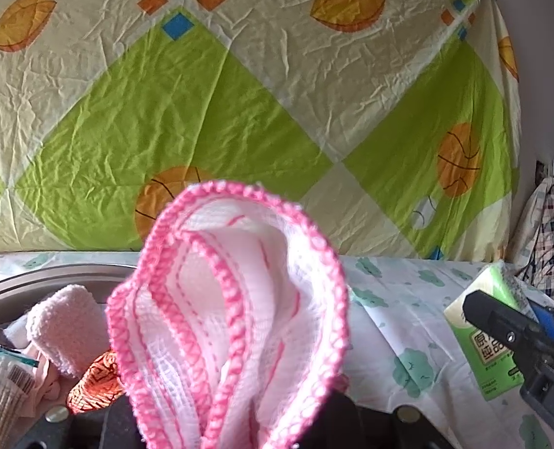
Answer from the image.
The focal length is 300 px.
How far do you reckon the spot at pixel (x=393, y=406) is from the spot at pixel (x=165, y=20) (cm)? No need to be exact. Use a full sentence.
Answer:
Measured in 3D, the distance from the spot at pixel (x=393, y=406) to the spot at pixel (x=165, y=20) is 55 centimeters.
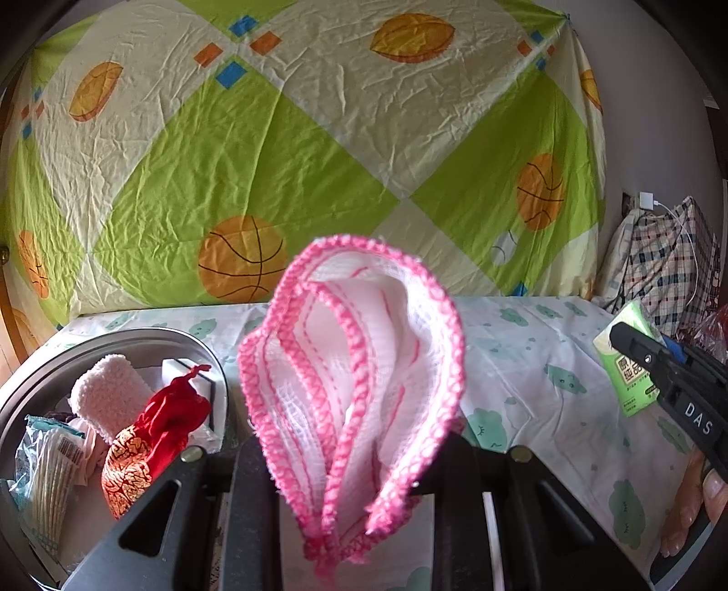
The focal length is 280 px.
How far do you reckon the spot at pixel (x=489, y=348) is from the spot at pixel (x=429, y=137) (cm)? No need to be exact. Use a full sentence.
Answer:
Measured in 3D, the distance from the spot at pixel (x=489, y=348) to the spot at pixel (x=429, y=137) is 32 centimeters.
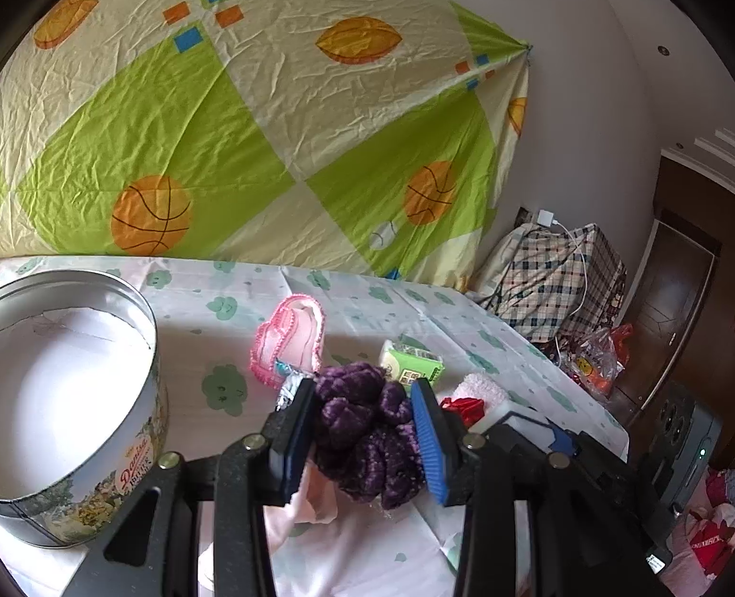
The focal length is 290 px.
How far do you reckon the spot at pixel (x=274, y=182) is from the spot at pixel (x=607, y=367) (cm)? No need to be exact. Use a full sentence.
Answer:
Measured in 3D, the distance from the spot at pixel (x=274, y=182) to the spot at pixel (x=607, y=367) is 136 centimeters.
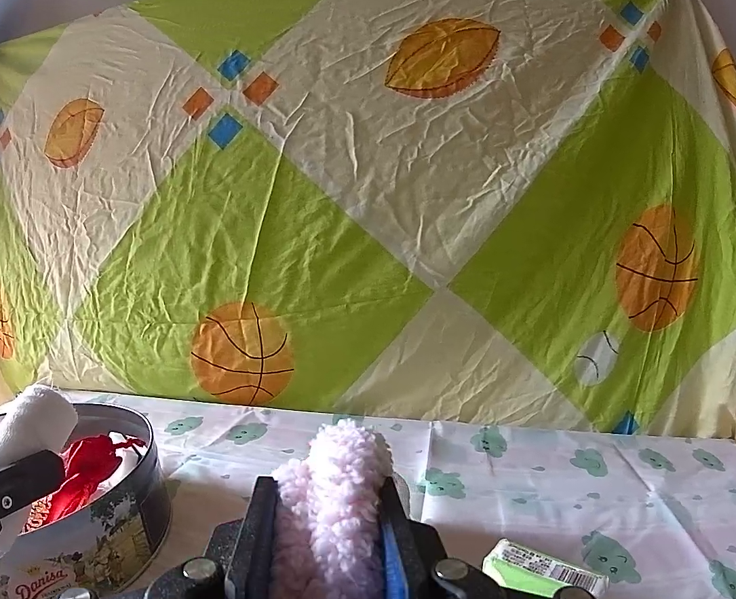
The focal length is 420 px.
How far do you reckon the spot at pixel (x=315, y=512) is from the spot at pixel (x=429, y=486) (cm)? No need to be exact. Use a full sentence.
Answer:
Measured in 3D, the distance from the spot at pixel (x=315, y=512) to the spot at pixel (x=429, y=486) is 28 centimeters.
